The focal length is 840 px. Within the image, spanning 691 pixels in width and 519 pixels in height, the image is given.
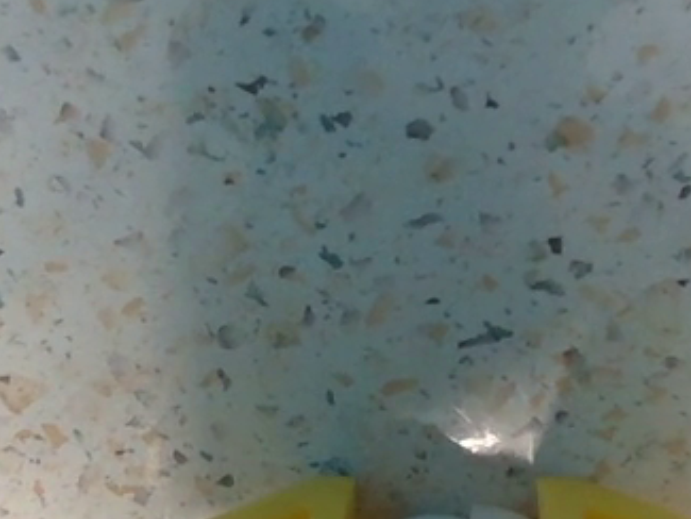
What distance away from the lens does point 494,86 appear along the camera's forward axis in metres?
0.074

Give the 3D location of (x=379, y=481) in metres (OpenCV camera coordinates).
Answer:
(0.004, 0.025, 0.094)

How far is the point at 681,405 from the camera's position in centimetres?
8.5

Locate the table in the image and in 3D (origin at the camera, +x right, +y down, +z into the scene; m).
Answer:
(388,75), at (0.004, -0.017, 0.076)

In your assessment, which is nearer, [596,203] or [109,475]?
[596,203]

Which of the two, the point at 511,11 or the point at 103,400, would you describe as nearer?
the point at 511,11

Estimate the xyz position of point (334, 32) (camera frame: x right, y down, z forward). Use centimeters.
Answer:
(-0.1, -2.1, 7.5)

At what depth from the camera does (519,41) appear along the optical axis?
0.073 m

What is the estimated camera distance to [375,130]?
3.07 inches

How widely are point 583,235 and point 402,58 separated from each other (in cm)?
2.4

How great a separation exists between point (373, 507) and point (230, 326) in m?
0.027

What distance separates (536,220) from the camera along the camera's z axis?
0.259 feet

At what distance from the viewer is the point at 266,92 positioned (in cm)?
7.8

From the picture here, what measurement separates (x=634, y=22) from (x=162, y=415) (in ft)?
0.208

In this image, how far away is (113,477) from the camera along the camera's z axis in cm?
9.8

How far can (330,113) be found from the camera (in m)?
0.078
